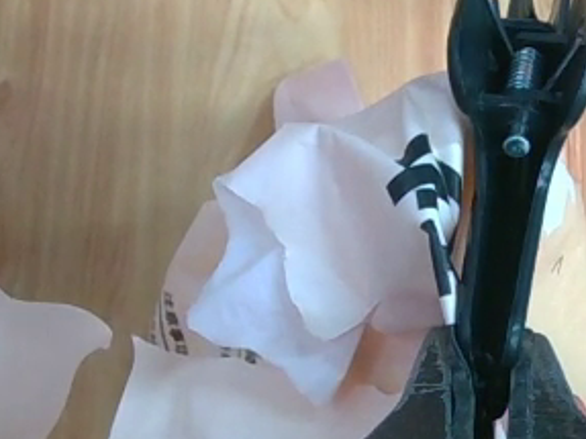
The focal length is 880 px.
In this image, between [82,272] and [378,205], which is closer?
[378,205]

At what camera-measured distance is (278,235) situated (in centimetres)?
15.0

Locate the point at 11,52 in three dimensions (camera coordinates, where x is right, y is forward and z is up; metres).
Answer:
(-0.083, 0.297, 0.051)

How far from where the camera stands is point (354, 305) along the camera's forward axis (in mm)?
146

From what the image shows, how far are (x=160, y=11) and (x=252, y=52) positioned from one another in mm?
31

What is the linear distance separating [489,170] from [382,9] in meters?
0.206

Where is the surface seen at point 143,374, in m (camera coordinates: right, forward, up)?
(-0.029, 0.187, -0.031)

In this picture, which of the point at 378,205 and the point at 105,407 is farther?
the point at 105,407

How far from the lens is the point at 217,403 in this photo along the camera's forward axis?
0.575 feet

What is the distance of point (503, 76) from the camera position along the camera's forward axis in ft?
0.457

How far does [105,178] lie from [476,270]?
0.189 meters

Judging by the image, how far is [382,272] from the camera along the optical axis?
0.141m

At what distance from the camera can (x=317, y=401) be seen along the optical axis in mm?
158

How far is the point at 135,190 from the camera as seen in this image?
0.295 meters

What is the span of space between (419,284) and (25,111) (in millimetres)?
192

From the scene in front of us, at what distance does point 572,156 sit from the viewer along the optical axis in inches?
12.86

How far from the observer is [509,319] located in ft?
0.400

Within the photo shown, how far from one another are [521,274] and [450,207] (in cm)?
1.5

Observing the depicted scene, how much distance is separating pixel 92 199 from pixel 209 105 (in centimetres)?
4.8

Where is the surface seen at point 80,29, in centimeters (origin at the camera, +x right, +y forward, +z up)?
(-6.4, 30.2, 6.0)
